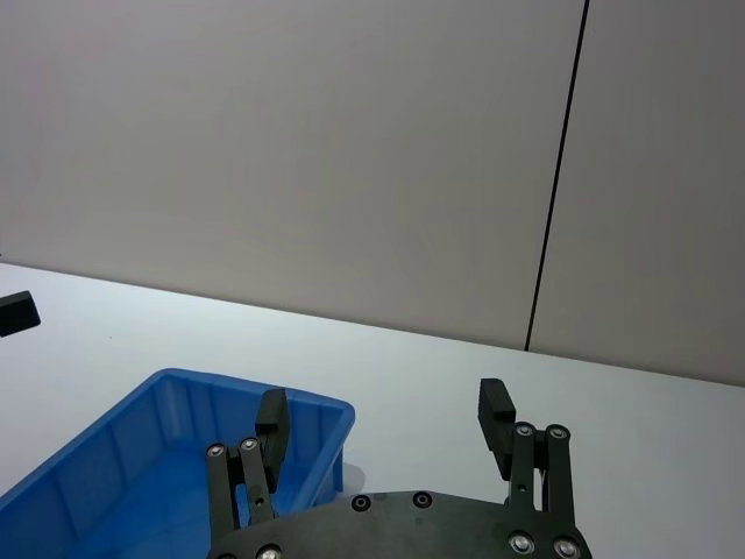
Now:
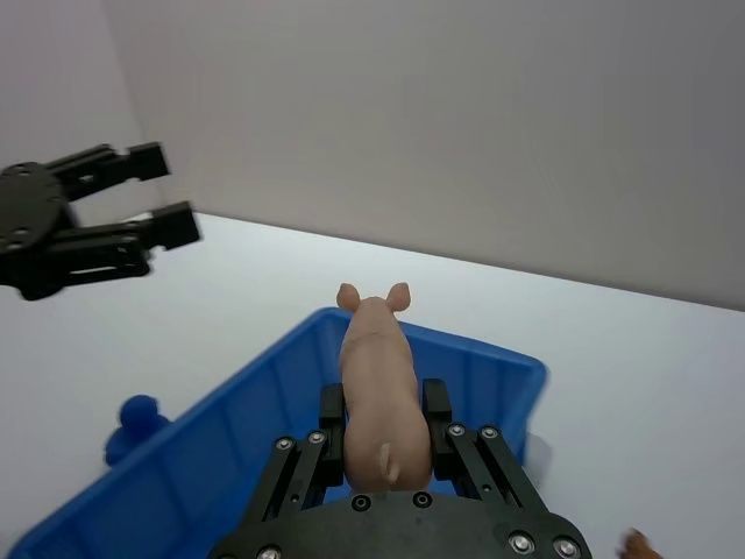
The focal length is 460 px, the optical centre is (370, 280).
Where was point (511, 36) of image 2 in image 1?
[332, 130]
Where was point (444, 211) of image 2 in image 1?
[281, 270]
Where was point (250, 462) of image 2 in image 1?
[84, 529]
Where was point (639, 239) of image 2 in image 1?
[437, 295]
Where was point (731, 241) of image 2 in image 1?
[497, 297]
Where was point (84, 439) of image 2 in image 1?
out of view
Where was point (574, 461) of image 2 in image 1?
[382, 483]
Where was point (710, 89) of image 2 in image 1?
[473, 186]
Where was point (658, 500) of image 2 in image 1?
hidden
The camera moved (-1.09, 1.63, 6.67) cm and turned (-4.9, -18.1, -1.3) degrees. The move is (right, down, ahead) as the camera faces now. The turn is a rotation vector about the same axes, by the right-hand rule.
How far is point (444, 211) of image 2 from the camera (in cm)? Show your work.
Match in image 1: (281, 270)
Lens distortion: small
With the camera's turn undone = (281, 270) rotated by (4.9, 18.1, 1.3) degrees = (428, 230)
Shift in y = 230 - 211 = 19 px
Pixels from centre = 230 - 280 = -50 px
Depth = (focal length × move down - pixels from centre × move ahead) / shift = (460 × 1.63 - (-50) × 6.67) / 19 = (749.8 - (-333.5)) / 19 = 1083.3 / 19 = 57.0 cm
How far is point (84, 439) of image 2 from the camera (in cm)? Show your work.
Match in image 1: out of view, so can't triangulate
Depth ≈ 38.0 cm
